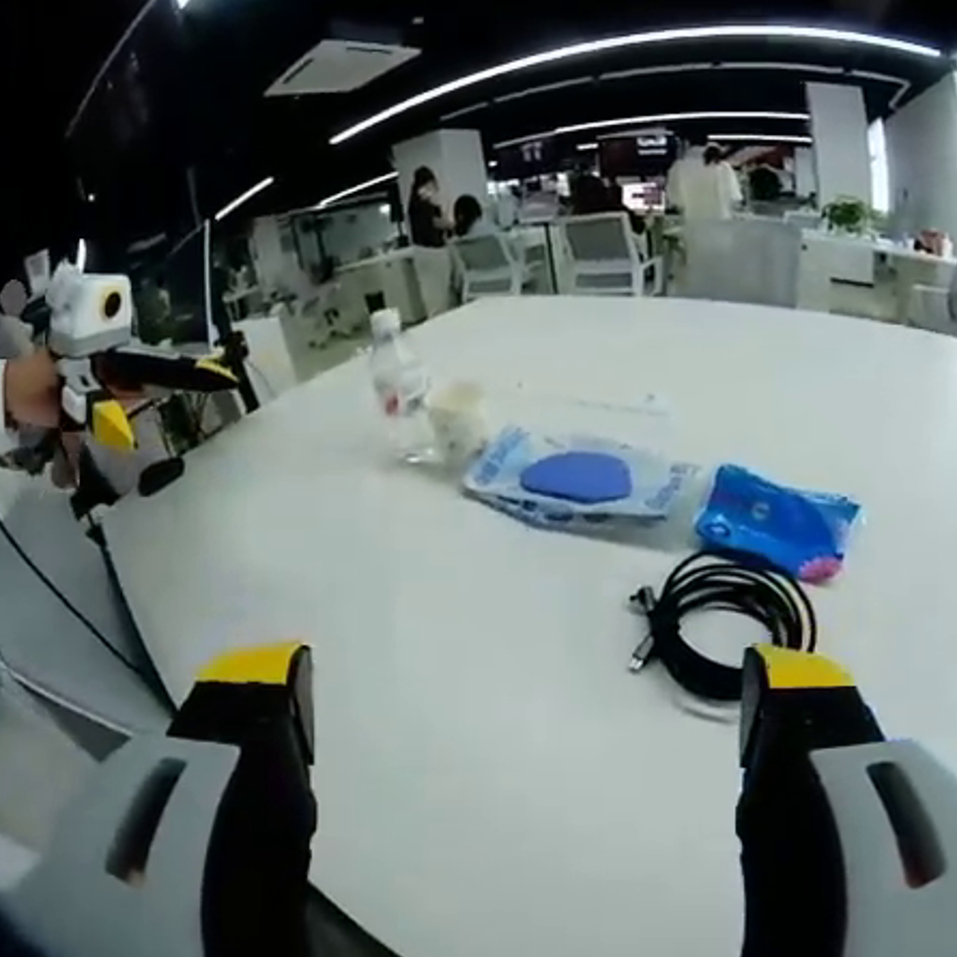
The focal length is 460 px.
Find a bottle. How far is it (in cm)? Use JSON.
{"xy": [398, 375], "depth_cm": 47.5}
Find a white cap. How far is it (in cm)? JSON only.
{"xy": [386, 321], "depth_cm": 46.2}
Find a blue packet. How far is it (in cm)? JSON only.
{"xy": [796, 527], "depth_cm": 31.6}
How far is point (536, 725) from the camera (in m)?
0.24
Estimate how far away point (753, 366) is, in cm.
63.5
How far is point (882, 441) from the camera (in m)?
0.41
